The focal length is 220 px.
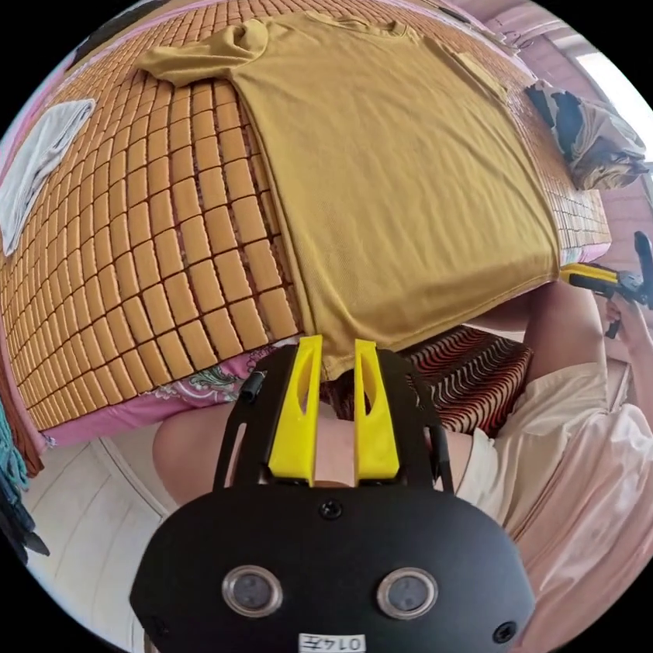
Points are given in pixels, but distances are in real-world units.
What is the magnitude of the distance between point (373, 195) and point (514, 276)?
0.264m

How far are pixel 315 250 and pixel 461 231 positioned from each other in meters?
0.190

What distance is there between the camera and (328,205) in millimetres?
199

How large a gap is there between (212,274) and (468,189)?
0.336 m

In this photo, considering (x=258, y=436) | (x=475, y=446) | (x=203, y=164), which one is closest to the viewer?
(x=258, y=436)

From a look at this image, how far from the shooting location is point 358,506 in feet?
0.143

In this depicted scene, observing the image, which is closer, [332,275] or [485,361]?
[332,275]

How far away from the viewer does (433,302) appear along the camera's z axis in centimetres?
24.0

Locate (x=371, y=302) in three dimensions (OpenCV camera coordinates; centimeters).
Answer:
(4.7, -2.5, 22.1)

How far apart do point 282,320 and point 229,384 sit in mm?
97

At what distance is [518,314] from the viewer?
458mm

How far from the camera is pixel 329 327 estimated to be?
216mm

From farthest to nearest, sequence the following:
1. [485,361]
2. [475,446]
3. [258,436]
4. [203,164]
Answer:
[485,361]
[475,446]
[203,164]
[258,436]

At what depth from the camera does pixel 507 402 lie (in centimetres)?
29.5

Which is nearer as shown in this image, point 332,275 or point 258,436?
point 258,436

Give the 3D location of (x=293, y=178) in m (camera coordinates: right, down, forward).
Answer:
(-0.035, -0.148, 0.189)

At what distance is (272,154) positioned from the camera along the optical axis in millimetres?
181

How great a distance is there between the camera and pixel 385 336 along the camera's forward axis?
24.4 centimetres

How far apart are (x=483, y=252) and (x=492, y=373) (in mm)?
226

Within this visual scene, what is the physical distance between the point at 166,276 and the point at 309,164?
18.0 centimetres

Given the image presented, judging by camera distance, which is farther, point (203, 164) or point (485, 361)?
point (485, 361)

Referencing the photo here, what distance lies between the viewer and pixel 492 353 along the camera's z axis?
364mm

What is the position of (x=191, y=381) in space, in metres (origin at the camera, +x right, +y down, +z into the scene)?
(-0.146, 0.057, 0.205)
